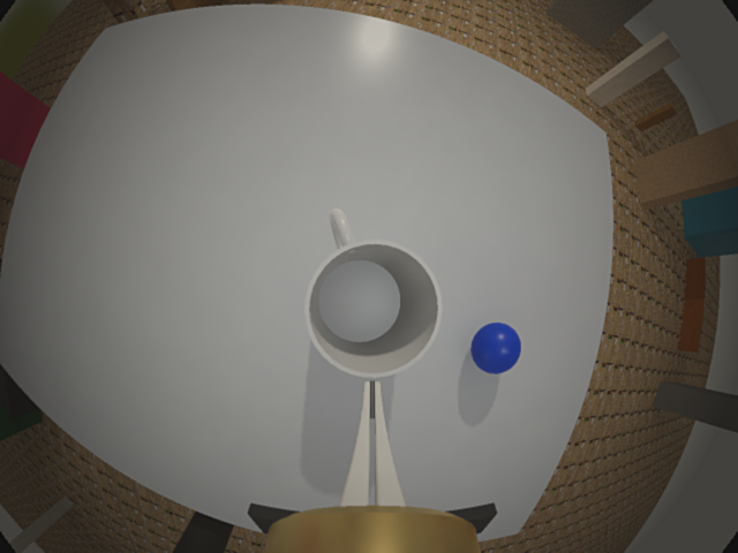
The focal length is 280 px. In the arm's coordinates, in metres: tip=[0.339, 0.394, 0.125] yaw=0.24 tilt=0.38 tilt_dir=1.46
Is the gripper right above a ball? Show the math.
Ball: pixel (496, 348)
Where the gripper would land: (356, 349)
Gap right in the image ≈ 0.131 m
Gap up in the image ≈ 0.003 m
Image right, in the arm's axes = (cos(yaw), sin(yaw)) = (cos(0.24), sin(0.24)) = (0.971, 0.238)
Image up, in the arm's axes = (-sin(yaw), cos(yaw)) = (-0.238, 0.971)
Move = gap right * image right + gap up * image up = 0.131 * (0.971, 0.238) + 0.003 * (-0.238, 0.971) = (0.126, 0.034) m
New position = tip + move = (0.339, 0.394) + (0.126, 0.034) = (0.465, 0.428) m
Length of the move = sqrt(0.126^2 + 0.034^2) = 0.131 m
Lined up (within 0.02 m)? 0.131 >= 0.02, so no
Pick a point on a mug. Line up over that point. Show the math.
Mug: pixel (371, 304)
Where the gripper would land: (356, 349)
Gap right in the image ≈ 0.014 m
Gap up in the image ≈ 0.046 m
Image right, in the arm's axes = (cos(yaw), sin(yaw)) = (cos(0.24), sin(0.24)) = (0.971, 0.238)
Image up, in the arm's axes = (-sin(yaw), cos(yaw)) = (-0.238, 0.971)
Move = gap right * image right + gap up * image up = 0.014 * (0.971, 0.238) + 0.046 * (-0.238, 0.971) = (0.003, 0.048) m
New position = tip + move = (0.339, 0.394) + (0.003, 0.048) = (0.342, 0.442) m
Length of the move = sqrt(0.003^2 + 0.048^2) = 0.048 m
Lined up before the move (within 0.02 m)? 0.048 >= 0.02, so no
